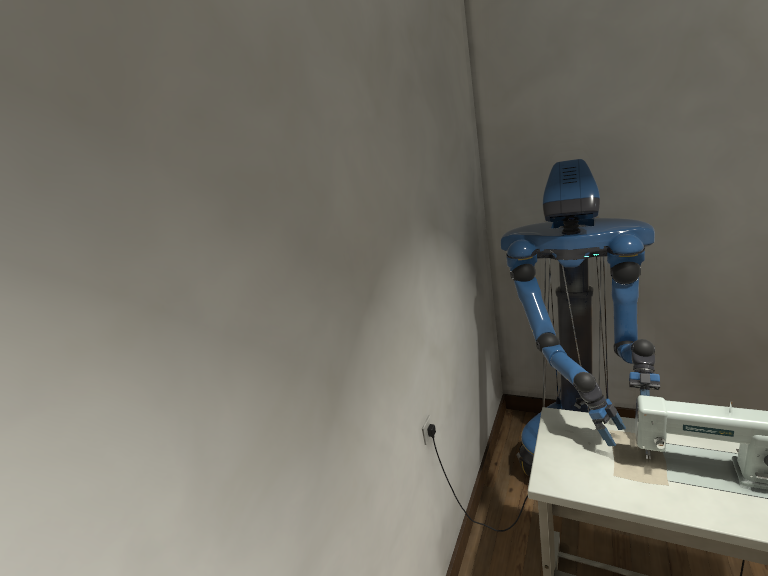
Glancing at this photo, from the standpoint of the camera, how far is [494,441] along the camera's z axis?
8.715 ft

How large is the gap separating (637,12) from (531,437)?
7.071 ft

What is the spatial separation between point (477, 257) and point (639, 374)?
1040 mm

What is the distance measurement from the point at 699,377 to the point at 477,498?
56.79 inches

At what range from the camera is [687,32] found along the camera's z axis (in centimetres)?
181.3

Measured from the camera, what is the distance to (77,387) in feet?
1.80

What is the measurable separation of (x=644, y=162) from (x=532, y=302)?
3.093 feet

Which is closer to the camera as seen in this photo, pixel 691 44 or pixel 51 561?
pixel 51 561

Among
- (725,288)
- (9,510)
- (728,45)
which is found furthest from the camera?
(725,288)

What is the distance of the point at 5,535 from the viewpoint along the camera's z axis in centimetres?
48.2

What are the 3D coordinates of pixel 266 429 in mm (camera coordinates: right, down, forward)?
(-244, 294, 860)

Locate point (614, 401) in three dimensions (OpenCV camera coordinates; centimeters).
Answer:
(146.9, 72.3, 263.6)

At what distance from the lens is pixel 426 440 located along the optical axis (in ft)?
5.36

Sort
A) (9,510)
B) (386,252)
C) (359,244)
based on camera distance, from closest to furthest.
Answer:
(9,510)
(359,244)
(386,252)

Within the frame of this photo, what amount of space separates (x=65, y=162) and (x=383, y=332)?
94.2 centimetres

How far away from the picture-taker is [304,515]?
97.1 cm

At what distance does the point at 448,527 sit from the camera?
1899 mm

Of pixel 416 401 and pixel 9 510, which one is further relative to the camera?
pixel 416 401

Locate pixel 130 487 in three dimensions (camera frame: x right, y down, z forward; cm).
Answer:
(-37.4, 29.4, 61.0)

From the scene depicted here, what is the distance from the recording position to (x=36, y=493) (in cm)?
50.8

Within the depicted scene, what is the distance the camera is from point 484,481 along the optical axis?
2.42 metres

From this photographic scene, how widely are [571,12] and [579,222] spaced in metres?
0.99

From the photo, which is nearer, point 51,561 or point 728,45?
point 51,561
